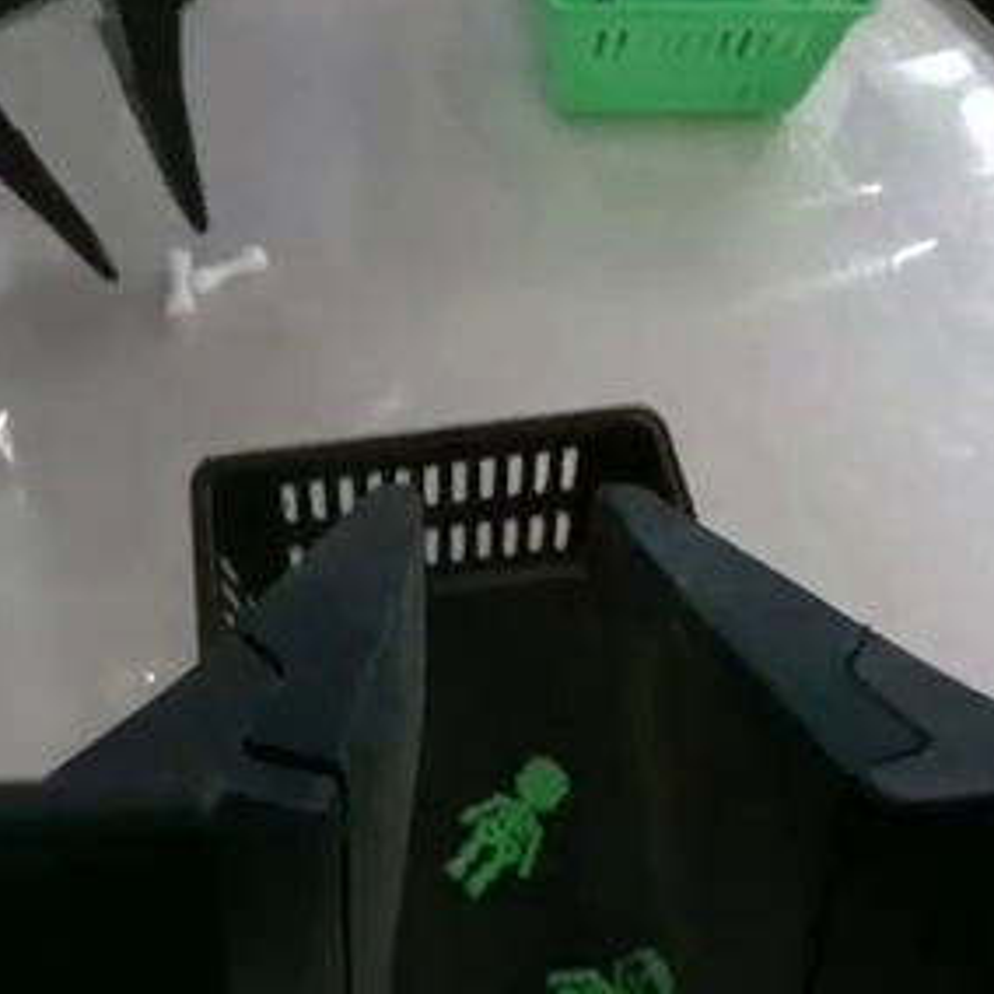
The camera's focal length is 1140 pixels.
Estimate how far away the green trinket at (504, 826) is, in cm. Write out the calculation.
Real size ~ 3.3 cm
Endpoints: (474, 899), (533, 760)
Size in pixels = sqrt((533 - 474)**2 + (899 - 760)**2) = 151 px
Depth = focal length * real size / size in pixels = 1140 * 3.3 / 151 = 24.9 cm
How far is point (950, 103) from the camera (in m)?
0.430
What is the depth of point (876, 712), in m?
0.065
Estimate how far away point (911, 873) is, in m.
0.054
